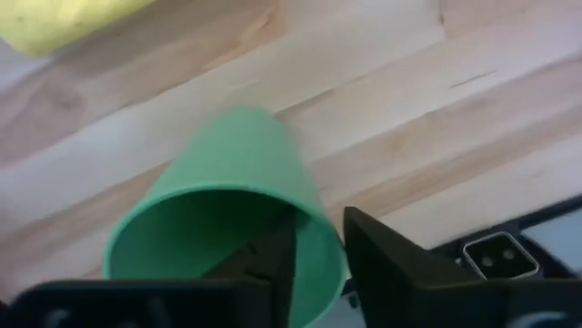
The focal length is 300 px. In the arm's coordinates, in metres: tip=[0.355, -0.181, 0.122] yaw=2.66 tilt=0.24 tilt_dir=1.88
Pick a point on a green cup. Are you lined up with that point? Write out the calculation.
Green cup: at (228, 183)
Where the gripper would land: (280, 113)
Gap right in the image ≈ -0.031 m
Gap up in the image ≈ 0.022 m, after correcting for the viewing angle (in raw pixels, the point is below the landing spot)
Image right, in the arm's axes = (cos(yaw), sin(yaw)) = (cos(2.66), sin(2.66)) = (-0.886, 0.463)
Image up, in the arm's axes = (-sin(yaw), cos(yaw)) = (-0.463, -0.886)
Move = gap right × image right + gap up × image up = -0.031 × (-0.886, 0.463) + 0.022 × (-0.463, -0.886) = (0.017, -0.034) m
Goal = tip + move = (0.355, -0.181) + (0.017, -0.034) = (0.372, -0.215) m
Length of the move = √(0.017² + (-0.034)²) = 0.038 m
Lined up (within 0.02 m)? 0.038 ≥ 0.02, so no
